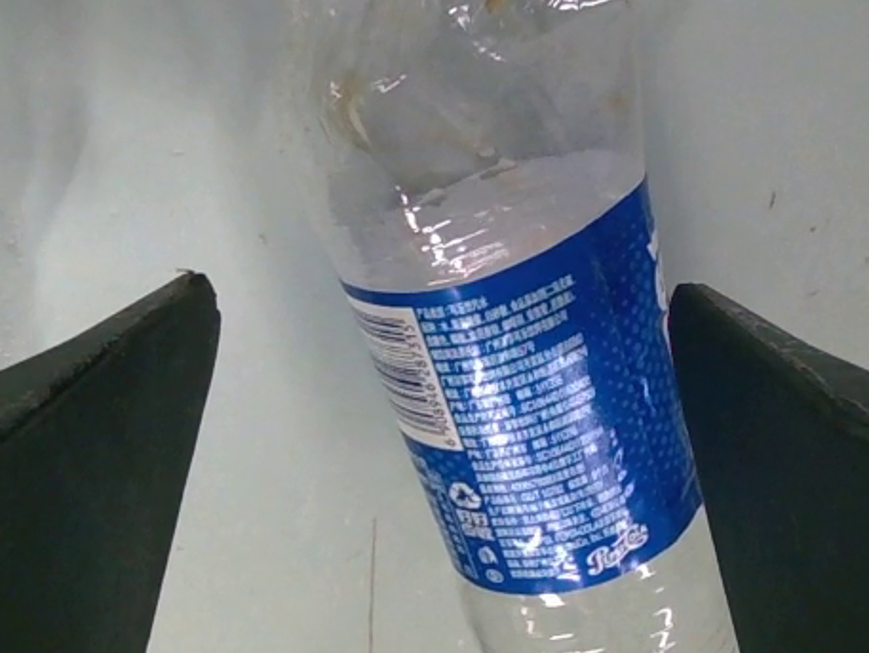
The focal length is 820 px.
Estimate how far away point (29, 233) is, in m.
0.170
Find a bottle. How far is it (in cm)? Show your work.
Position in the image: (457, 73)
Edges: (320, 235), (643, 182)
Size in pixels = √((643 − 320)² + (235 − 182)²) = 327 px
True size ≈ 6.2 cm
Depth = focal length × true size ÷ size in pixels = 820 × 6.2 ÷ 327 = 15.5 cm
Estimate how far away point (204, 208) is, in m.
0.176
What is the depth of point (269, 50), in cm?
16.7
